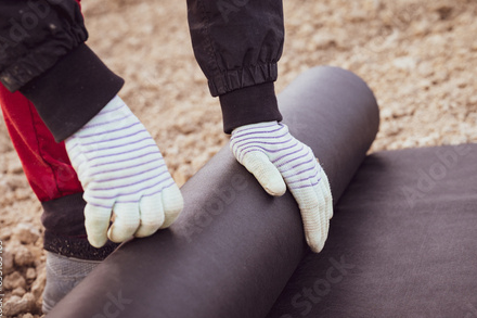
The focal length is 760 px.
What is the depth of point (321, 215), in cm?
93.9
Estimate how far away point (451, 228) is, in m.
1.005
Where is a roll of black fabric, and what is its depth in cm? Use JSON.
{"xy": [211, 250], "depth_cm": 82.8}
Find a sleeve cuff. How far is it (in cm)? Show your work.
Position in the image: (73, 91)
Edge pixels: (40, 116), (105, 65)
Apparent size = √((105 − 40)² + (116 − 65)²) = 83 px
Physical size ≈ 8.3 cm
Depth = focal length × physical size ÷ apparent size = 760 × 8.3 ÷ 83 = 76.0 cm
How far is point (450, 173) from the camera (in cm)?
116.1
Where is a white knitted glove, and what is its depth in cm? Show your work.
Position in the image: (121, 177)
Edge pixels: (101, 111), (140, 237)
Apparent size = √((140 − 101)² + (237 − 111)²) = 132 px
Physical size ≈ 13.5 cm
Depth = focal length × physical size ÷ apparent size = 760 × 13.5 ÷ 132 = 77.7 cm
